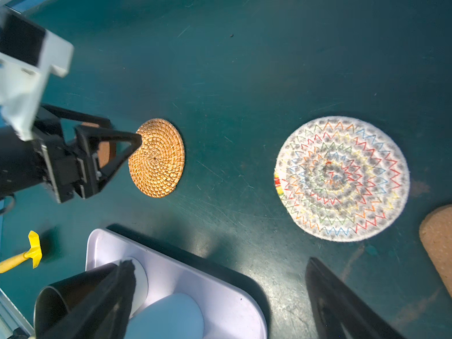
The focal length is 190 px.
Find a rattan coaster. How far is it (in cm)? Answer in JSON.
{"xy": [155, 163], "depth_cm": 28.0}
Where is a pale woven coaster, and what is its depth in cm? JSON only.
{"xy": [342, 175], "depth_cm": 17.5}
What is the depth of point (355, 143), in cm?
17.1
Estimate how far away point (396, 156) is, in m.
0.157
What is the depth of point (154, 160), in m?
0.282
